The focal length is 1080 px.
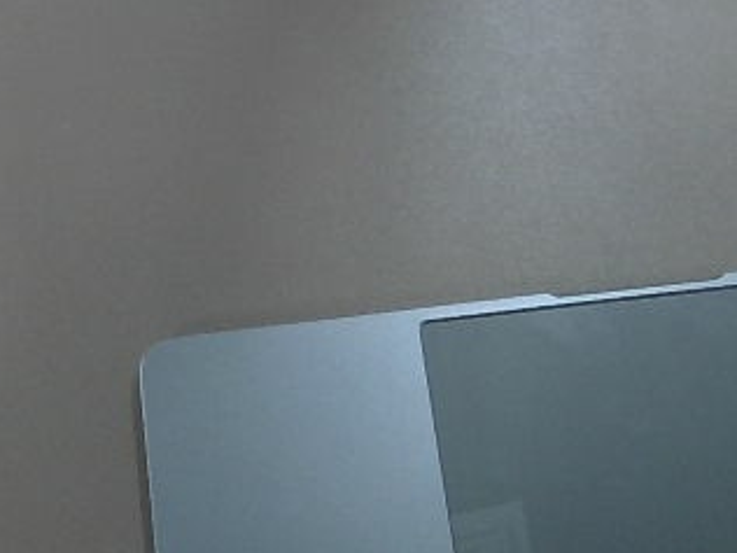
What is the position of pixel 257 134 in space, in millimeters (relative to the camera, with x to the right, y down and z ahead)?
(-36, -46, 351)

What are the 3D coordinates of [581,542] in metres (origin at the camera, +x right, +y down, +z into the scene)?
(0.061, 0.076, 0.312)

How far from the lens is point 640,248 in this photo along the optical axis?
1.151 ft

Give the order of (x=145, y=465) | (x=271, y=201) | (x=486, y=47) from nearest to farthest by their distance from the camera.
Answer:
(x=145, y=465) → (x=271, y=201) → (x=486, y=47)

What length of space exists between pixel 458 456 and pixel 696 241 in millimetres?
106

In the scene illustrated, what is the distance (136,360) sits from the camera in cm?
32.6

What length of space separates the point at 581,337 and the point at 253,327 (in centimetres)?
10.0

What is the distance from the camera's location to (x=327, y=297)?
33.7 centimetres

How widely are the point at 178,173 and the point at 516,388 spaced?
0.125m

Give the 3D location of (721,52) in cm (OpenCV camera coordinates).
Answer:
(11.8, -7.5, 37.4)

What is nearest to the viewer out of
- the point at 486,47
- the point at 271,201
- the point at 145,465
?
the point at 145,465

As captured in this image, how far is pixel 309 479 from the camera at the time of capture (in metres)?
0.312

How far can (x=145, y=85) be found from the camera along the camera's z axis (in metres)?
0.353

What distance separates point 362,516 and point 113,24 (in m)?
0.180

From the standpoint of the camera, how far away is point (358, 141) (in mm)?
353

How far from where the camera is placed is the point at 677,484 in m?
0.320

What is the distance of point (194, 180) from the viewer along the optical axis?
345mm

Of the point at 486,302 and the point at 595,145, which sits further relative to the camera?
the point at 595,145

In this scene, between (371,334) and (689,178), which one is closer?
(371,334)

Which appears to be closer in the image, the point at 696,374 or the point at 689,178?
the point at 696,374

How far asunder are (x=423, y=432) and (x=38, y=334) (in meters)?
0.120

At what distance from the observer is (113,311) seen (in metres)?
0.330

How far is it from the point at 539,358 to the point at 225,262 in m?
0.101
